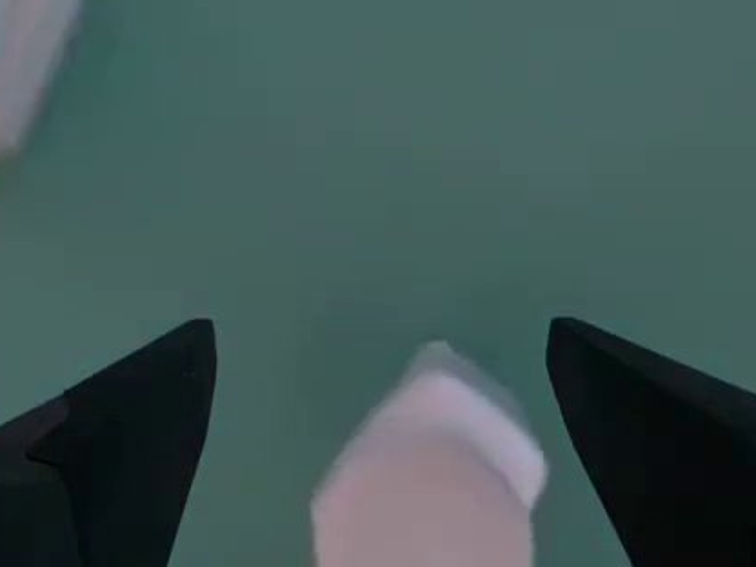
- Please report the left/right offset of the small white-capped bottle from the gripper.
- right: 1.0 cm
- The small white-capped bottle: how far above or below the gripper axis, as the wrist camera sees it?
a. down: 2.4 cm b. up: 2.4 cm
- a.
